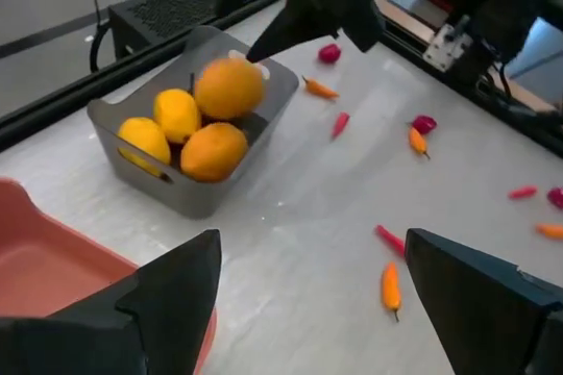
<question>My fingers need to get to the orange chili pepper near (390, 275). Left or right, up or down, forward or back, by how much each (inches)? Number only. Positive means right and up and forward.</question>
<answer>4.2, -6.1, 8.5</answer>
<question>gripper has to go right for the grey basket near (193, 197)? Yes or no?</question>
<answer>No</answer>
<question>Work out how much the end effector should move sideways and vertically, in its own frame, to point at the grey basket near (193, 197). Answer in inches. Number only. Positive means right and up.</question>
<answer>-3.6, -2.2</answer>
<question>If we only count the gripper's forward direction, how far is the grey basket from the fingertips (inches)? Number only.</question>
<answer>7.5</answer>
